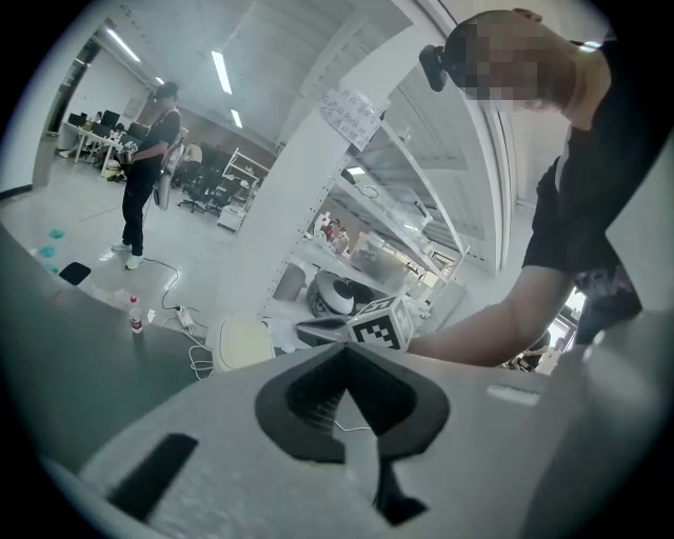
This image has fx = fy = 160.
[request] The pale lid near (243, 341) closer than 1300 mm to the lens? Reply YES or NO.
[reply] YES
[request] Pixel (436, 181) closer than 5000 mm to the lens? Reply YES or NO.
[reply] YES
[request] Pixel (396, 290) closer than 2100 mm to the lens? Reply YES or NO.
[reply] YES
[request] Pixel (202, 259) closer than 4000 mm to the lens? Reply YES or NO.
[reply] YES
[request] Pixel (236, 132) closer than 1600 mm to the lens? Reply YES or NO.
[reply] NO
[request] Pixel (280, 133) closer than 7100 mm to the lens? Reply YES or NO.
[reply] YES
